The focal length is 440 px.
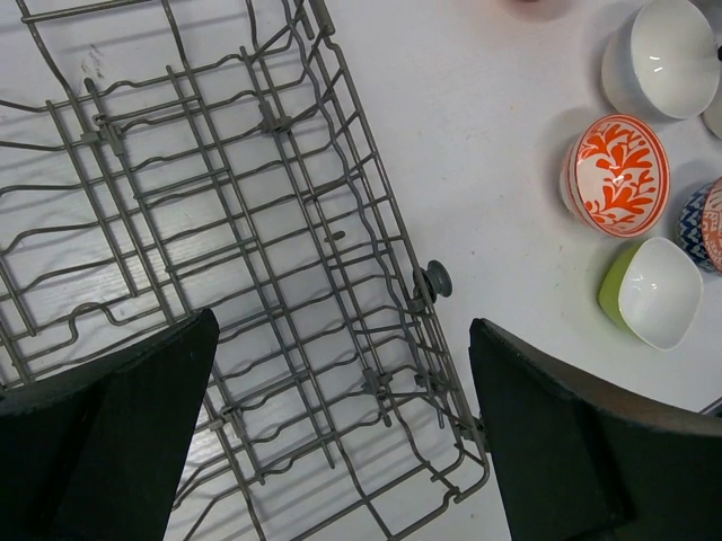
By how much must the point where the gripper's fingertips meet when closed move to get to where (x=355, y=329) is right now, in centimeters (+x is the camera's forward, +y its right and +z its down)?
(23.6, 0.3, 3.1)

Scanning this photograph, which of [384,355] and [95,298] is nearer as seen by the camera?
[95,298]

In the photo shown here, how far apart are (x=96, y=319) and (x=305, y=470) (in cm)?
20.5

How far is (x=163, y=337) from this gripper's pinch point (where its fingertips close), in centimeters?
5.6

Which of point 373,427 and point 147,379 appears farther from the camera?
point 373,427

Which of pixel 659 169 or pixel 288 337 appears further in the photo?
pixel 659 169

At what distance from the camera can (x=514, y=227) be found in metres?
0.439

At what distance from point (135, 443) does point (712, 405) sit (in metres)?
0.644

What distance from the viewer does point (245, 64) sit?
35.9 centimetres

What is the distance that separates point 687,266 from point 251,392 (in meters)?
0.449

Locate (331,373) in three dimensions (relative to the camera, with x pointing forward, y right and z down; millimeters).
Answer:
(379, -24, 86)

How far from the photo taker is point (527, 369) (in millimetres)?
98

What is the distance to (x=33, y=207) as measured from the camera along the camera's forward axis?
0.313 meters

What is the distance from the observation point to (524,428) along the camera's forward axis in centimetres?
10.0

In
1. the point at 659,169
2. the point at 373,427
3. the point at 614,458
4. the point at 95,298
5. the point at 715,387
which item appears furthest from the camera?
the point at 715,387

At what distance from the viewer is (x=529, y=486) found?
0.096 meters

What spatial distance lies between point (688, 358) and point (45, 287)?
647mm

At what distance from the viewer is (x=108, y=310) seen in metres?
0.328

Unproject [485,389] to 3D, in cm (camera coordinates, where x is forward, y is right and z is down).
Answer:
(12.9, 3.7, 3.4)

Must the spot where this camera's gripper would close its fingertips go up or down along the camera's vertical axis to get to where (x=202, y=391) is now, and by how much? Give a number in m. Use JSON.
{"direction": "down", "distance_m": 0.020}

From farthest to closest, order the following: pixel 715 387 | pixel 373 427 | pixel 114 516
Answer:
pixel 715 387 → pixel 373 427 → pixel 114 516

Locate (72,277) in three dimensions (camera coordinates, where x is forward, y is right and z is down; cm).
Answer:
(32.1, -21.0, 0.3)

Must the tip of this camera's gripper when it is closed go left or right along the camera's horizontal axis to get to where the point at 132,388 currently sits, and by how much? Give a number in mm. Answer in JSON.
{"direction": "left", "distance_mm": 44}

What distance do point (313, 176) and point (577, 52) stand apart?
1.059 ft

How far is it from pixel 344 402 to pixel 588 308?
27.9 centimetres

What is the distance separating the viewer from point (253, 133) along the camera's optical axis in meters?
0.361

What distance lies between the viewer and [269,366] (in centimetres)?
36.2
